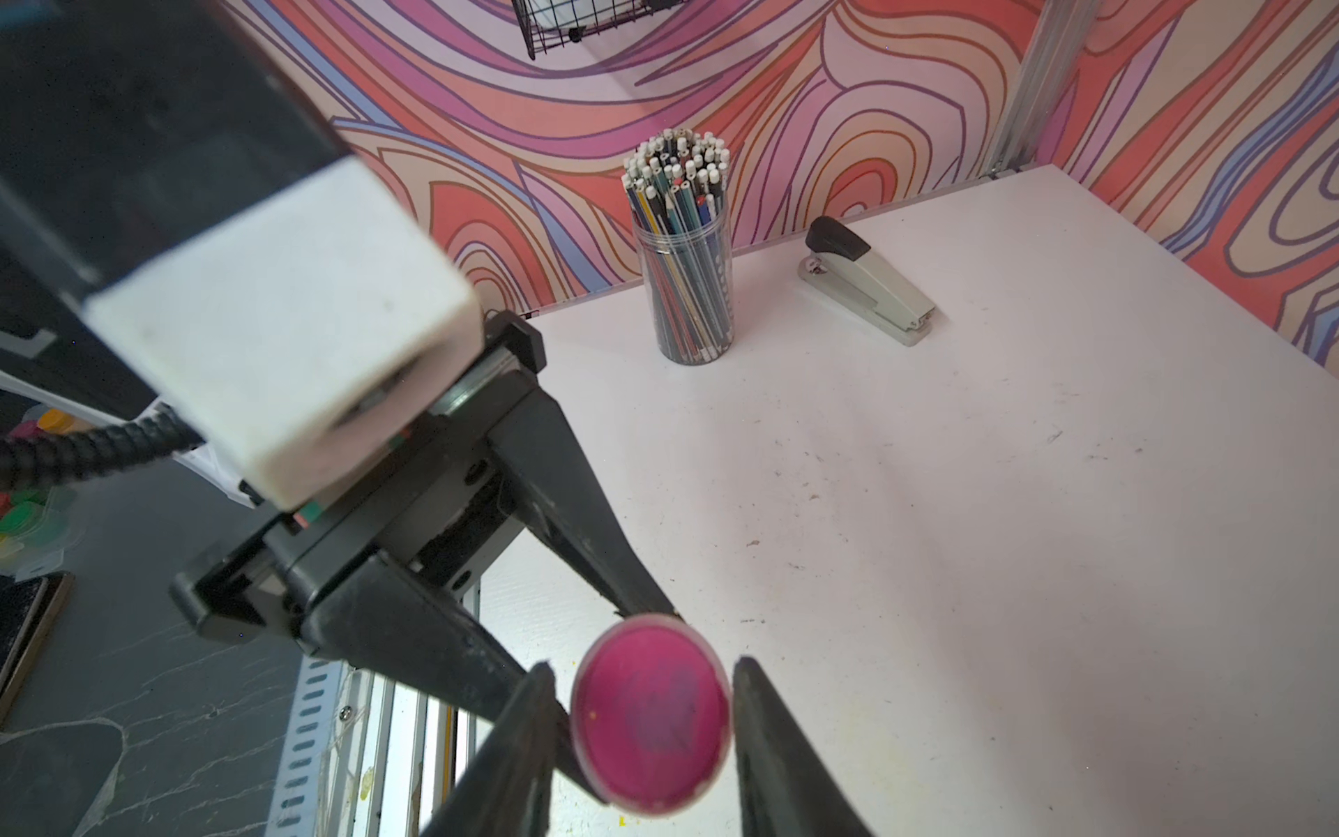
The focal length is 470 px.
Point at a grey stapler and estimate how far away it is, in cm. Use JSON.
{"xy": [848, 271], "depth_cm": 47.4}
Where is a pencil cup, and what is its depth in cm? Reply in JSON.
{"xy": [685, 263], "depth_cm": 40.1}
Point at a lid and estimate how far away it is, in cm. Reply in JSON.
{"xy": [653, 687], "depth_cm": 9.2}
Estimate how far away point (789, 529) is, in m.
0.38
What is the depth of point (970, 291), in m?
0.48
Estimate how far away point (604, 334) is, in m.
0.54
